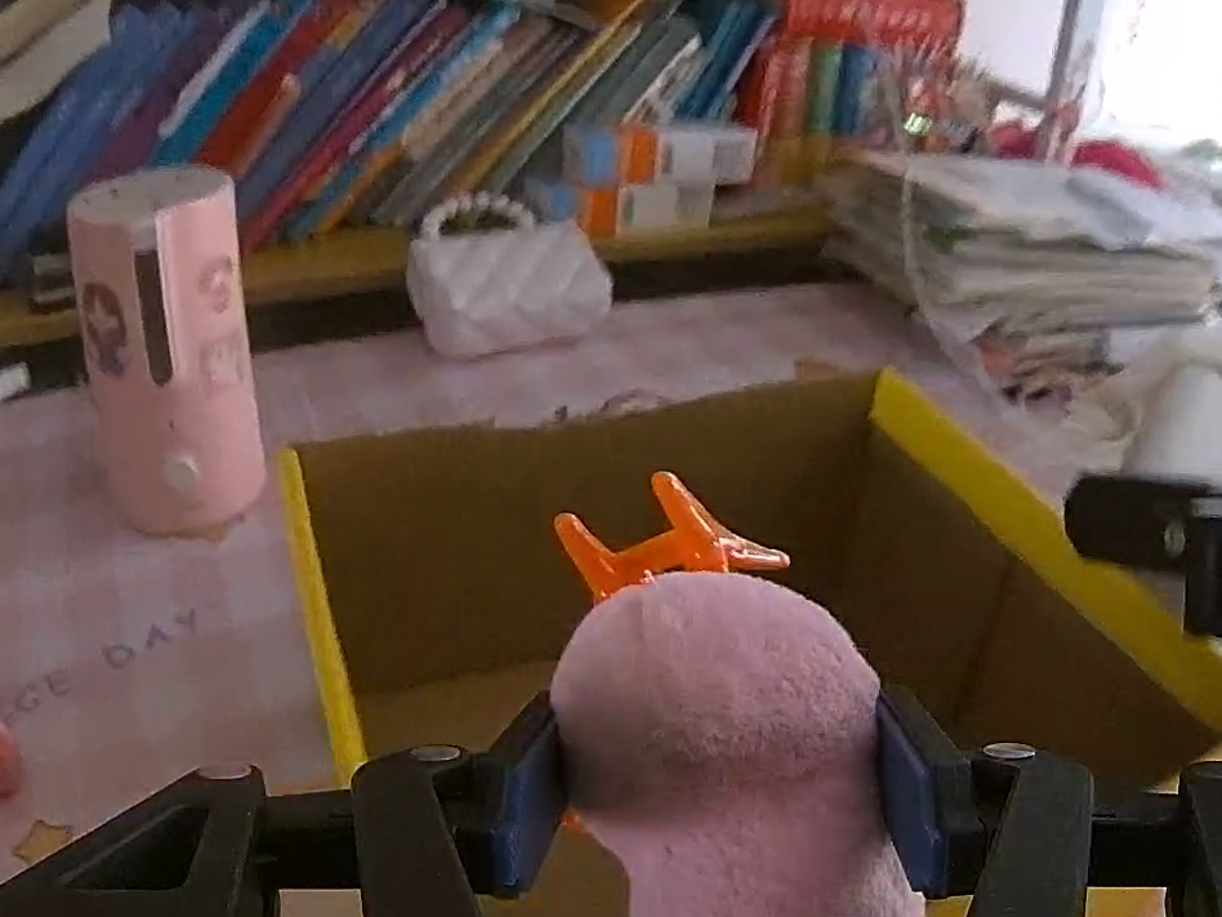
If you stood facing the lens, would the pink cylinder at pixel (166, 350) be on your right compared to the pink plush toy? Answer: Yes.
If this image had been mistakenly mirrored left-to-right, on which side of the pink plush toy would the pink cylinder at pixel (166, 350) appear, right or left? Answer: Right.
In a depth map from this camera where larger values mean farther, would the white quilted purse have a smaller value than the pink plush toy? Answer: No.
